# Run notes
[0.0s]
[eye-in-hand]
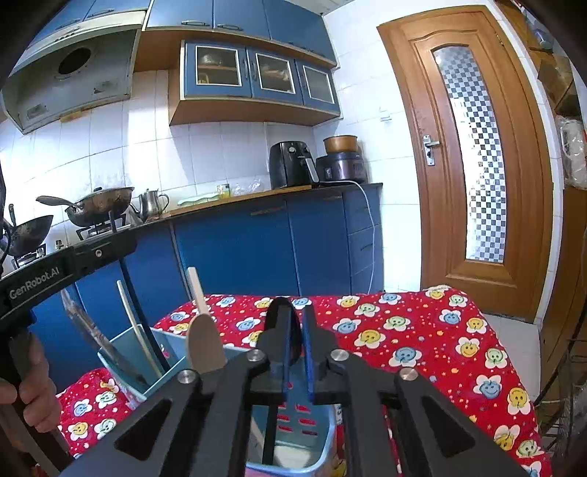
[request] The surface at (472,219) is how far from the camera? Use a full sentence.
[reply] By my estimate, the surface at (472,219) is 0.951 m from the camera.
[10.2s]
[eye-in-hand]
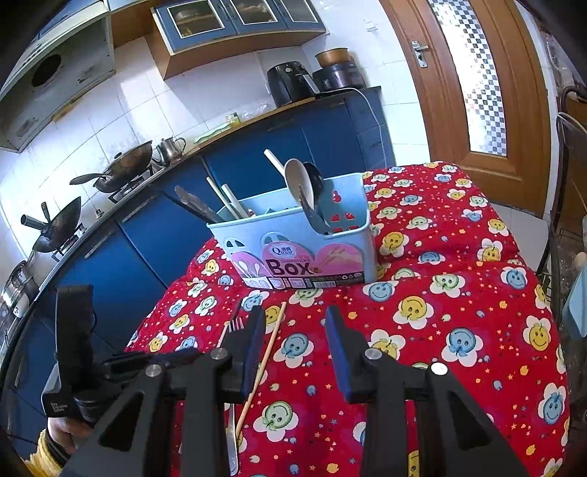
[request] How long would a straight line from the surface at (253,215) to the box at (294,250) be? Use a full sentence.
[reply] A straight line from the surface at (253,215) to the box at (294,250) would be 0.101 m long.
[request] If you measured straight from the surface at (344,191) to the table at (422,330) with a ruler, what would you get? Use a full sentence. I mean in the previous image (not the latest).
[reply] Taking depth into account, the surface at (344,191) and the table at (422,330) are 0.997 m apart.
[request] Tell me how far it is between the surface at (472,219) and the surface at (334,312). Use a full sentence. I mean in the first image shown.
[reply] distance from the surface at (472,219) to the surface at (334,312) is roughly 1.138 m
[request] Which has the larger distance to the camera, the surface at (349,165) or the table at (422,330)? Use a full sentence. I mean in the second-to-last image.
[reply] For the surface at (349,165) versus the table at (422,330), the deeper object is the surface at (349,165).
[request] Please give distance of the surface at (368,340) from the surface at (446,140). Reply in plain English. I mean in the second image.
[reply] Straight-line distance, the surface at (368,340) to the surface at (446,140): 1.443 m.
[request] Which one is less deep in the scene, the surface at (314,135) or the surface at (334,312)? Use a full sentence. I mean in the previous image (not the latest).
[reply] Weighing the surface at (314,135) against the surface at (334,312) for camera distance, the nearer is the surface at (334,312).
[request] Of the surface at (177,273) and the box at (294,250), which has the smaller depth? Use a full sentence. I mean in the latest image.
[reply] Looking at the surface at (177,273) and the box at (294,250), what sits nearer the lens is the box at (294,250).
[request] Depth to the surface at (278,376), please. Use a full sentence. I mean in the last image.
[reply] The camera is separated from the surface at (278,376) by 0.193 m.
